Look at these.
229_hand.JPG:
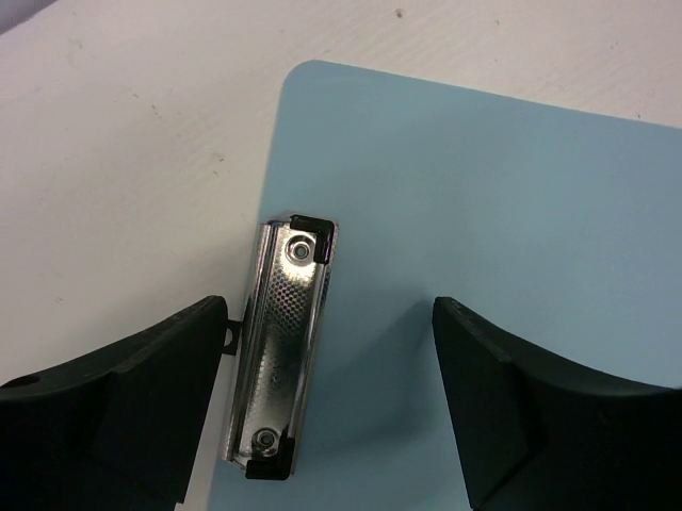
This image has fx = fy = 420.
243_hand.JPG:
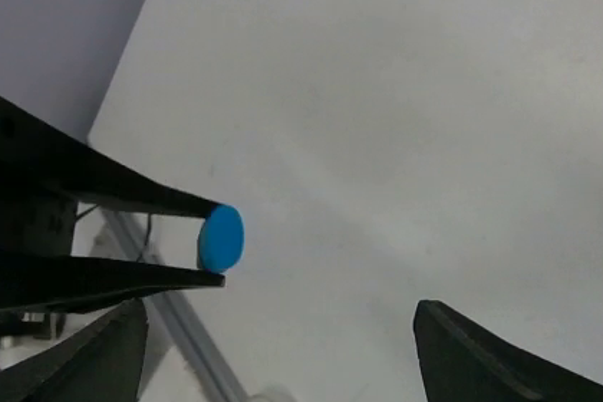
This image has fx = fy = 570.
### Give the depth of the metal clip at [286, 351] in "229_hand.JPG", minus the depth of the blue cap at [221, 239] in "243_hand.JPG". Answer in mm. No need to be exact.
-107

